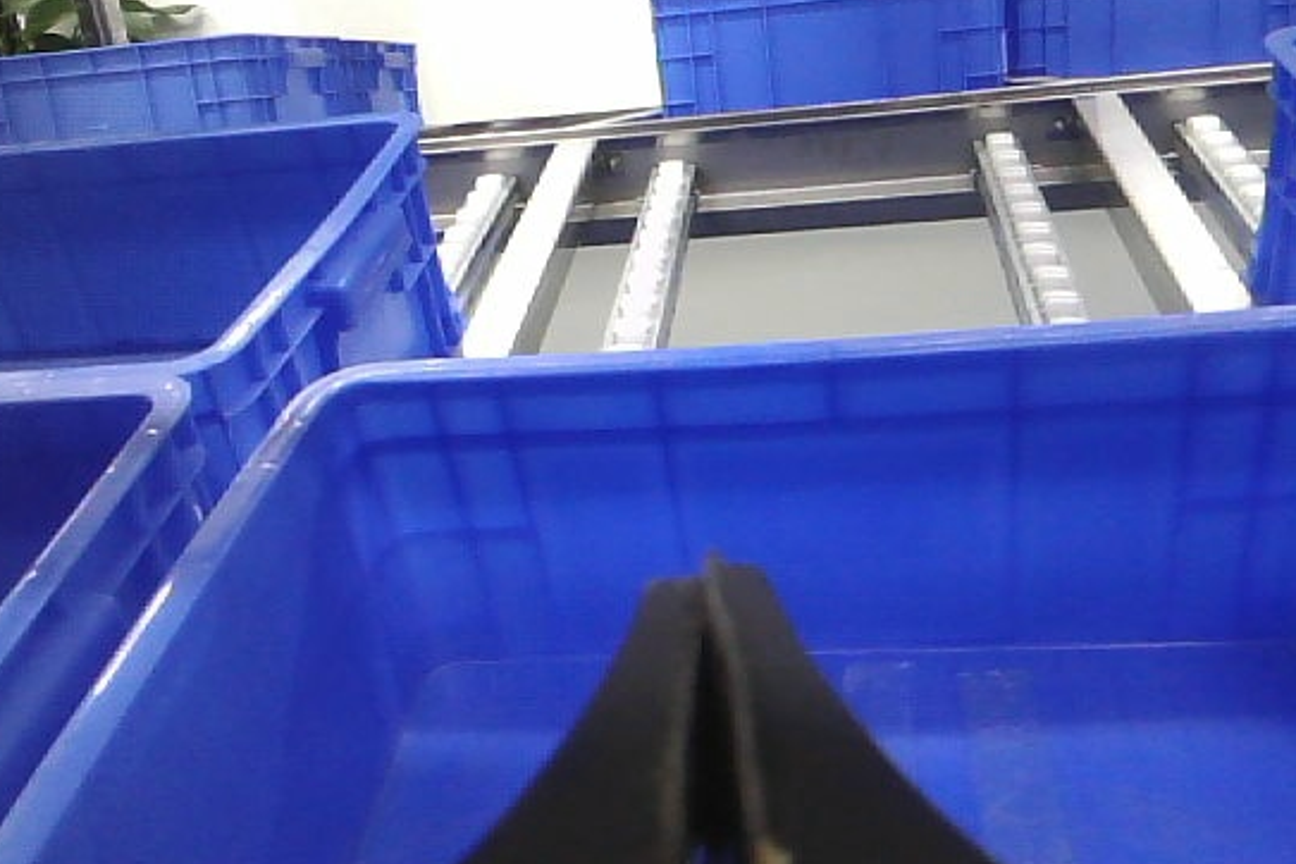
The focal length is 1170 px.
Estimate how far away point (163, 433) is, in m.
0.466
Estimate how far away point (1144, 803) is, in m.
0.457
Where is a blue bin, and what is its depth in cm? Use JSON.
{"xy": [87, 452], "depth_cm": 51.1}
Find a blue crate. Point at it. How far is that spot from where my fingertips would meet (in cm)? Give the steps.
Where the fingertips would meet: at (712, 662), depth ≈ 11.7 cm
Blue crate: at (898, 32), depth ≈ 145.4 cm
Ahead = object depth - fingertip depth = 145.4 - 11.7 = 133.7 cm
Right of the fingertips ≈ 26.4 cm
Down from the fingertips ≈ -41.2 cm
Straight-line distance = sqrt(ahead^2 + right^2 + down^2) = sqrt(133.7^2 + 26.4^2 + (-41.2)^2) = 142.4 cm
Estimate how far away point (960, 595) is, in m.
0.511
